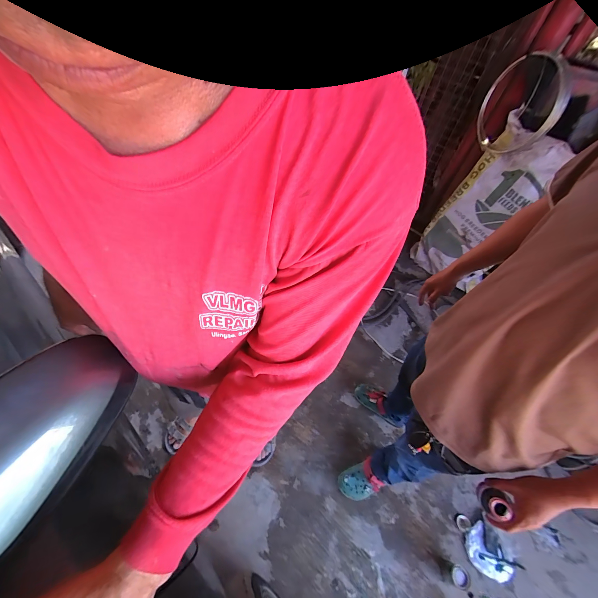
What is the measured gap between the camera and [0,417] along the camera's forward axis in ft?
0.858

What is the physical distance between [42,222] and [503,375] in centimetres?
59.3

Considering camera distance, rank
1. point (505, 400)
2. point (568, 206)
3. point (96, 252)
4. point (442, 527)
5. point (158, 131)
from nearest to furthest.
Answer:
point (158, 131) < point (96, 252) < point (568, 206) < point (505, 400) < point (442, 527)

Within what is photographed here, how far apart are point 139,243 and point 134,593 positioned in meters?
0.303

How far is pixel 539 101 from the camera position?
3.964ft

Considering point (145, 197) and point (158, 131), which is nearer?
point (158, 131)

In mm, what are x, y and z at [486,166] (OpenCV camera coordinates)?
(1016, -720, 1478)

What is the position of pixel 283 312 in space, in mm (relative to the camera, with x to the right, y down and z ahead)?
(-15, 13, 265)

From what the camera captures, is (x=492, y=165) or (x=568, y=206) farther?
(x=492, y=165)

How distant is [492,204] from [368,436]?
1.378m

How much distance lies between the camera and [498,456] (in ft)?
1.671

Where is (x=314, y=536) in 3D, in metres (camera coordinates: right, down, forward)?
(0.060, 0.905, 1.038)

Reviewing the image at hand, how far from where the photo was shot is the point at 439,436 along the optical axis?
1.905 ft

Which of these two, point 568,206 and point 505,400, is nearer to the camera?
point 568,206

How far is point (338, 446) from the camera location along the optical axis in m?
1.222

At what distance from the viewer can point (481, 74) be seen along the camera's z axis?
1416 millimetres

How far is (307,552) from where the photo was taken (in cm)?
101.1

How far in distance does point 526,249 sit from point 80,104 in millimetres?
547

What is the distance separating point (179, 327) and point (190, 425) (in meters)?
1.057

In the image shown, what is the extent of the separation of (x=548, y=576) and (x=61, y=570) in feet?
5.191

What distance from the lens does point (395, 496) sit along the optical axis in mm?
1141

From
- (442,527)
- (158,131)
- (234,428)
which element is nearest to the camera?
(158,131)

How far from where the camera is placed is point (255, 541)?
3.375ft
